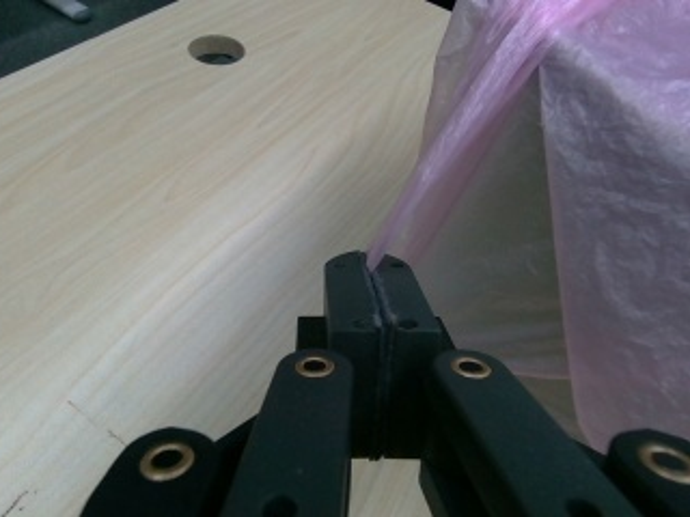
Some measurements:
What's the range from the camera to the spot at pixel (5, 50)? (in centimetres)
141.3 cm.
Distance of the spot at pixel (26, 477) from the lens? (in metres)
0.195 m.
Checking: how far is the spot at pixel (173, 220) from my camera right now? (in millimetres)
291 mm.
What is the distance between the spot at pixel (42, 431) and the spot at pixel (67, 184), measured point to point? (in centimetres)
16.0 cm.
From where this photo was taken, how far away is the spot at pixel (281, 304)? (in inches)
10.6 in.
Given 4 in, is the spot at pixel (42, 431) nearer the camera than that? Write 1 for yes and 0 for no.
0
